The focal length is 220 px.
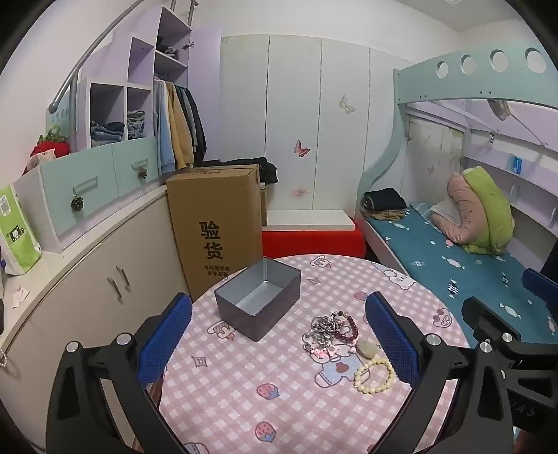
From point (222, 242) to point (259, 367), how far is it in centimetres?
86.3

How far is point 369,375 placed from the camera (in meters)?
0.262

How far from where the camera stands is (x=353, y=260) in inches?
21.85

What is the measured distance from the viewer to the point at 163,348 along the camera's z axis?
0.072 m

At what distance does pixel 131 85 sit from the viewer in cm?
64.9

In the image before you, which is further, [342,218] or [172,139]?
[342,218]

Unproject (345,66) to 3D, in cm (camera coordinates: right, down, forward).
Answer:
(50.4, -129.9, 124.7)

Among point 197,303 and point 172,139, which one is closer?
point 197,303

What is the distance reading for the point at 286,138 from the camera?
153.3cm

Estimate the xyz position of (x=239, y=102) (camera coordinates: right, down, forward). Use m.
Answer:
(-0.311, -0.995, 1.394)

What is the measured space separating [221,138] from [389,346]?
1.715 metres

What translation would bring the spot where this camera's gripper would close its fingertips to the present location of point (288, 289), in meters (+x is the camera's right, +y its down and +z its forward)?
(0.015, 0.063, 0.247)

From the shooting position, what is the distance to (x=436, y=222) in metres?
1.391

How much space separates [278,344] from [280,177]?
1.487 m

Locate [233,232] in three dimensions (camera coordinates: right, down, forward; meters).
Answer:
(-0.234, -0.008, 1.067)

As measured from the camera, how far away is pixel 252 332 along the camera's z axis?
0.324 metres

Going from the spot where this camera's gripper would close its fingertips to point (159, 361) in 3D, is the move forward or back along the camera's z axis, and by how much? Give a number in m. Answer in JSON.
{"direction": "back", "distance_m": 0.064}

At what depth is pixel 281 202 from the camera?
5.805 feet

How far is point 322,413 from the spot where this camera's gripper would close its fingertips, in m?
0.233

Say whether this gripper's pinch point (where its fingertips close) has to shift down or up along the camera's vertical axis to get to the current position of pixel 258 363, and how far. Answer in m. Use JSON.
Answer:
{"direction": "down", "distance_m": 0.168}

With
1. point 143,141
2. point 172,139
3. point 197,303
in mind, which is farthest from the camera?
point 172,139

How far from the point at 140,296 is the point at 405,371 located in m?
0.965

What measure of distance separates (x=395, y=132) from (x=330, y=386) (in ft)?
5.969

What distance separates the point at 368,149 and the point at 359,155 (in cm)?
10.1

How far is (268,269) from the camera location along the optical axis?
0.463 meters

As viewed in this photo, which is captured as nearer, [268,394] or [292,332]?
[268,394]

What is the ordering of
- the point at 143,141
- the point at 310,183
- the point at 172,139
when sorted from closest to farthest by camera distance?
the point at 143,141 → the point at 172,139 → the point at 310,183
